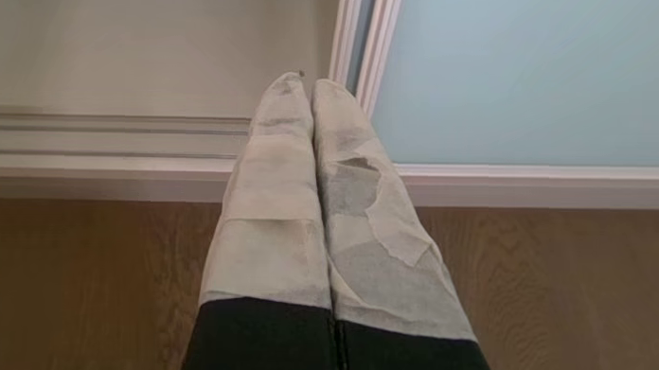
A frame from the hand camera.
estimated depth of the spot at [114, 139]: 84 cm
the spot at [465, 236] camera distance: 93 cm
the spot at [91, 339] distance from the spot at [8, 235]: 20 cm
the spot at [62, 176] depth estimate: 82 cm
the spot at [262, 61] to the spot at [62, 176] straight line: 35 cm
the spot at [114, 139]–the spot at [481, 124] distance: 50 cm
proximity winner the spot at [8, 235] vs the spot at [262, 61]: the spot at [8, 235]
